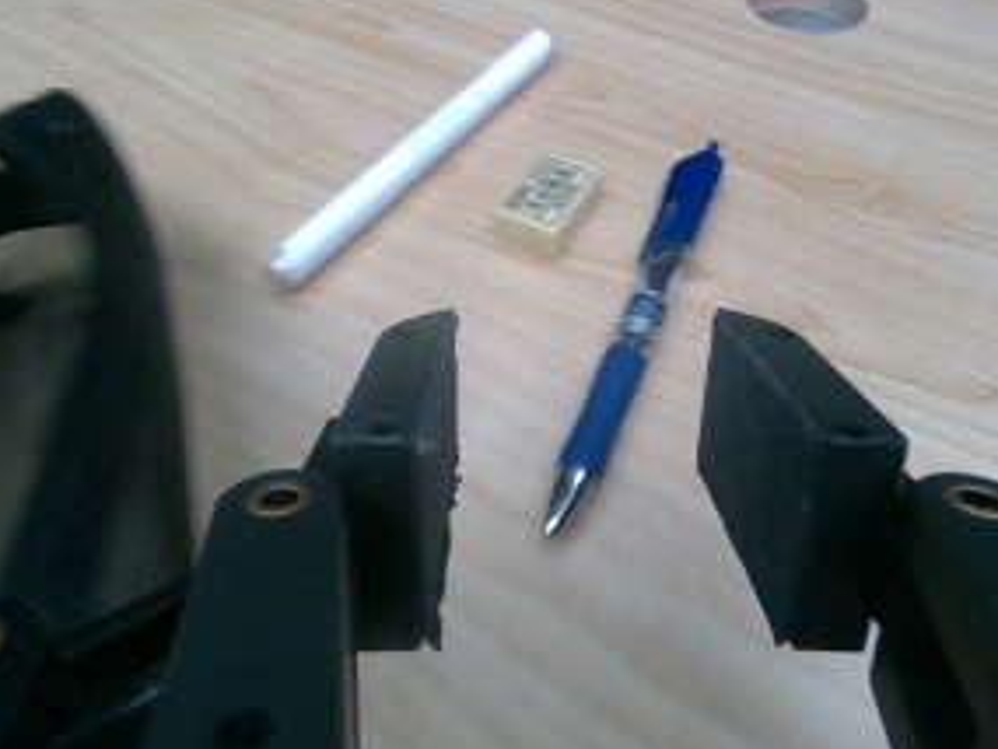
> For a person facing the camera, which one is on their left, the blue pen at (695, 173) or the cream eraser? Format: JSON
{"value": "the blue pen"}
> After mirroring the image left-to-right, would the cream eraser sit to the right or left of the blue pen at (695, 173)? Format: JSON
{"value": "right"}
